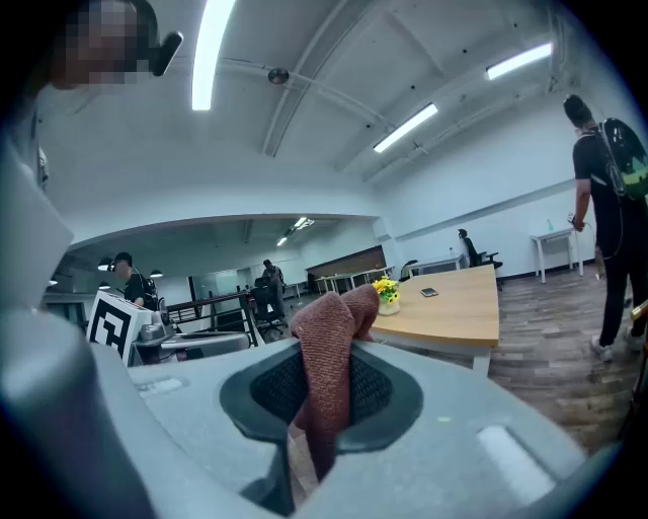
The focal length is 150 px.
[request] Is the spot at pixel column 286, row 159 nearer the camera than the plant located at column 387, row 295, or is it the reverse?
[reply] That would be the plant located at column 387, row 295.
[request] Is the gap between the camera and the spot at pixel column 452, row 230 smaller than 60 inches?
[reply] no
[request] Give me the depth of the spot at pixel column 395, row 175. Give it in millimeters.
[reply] 3405 millimeters, roughly.
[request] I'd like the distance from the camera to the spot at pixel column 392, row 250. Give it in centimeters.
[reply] Maybe 390.5 centimeters.
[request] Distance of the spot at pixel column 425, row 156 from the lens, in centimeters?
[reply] 266.6 centimeters or so.
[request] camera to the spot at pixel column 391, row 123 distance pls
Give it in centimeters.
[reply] Maybe 190.7 centimeters.
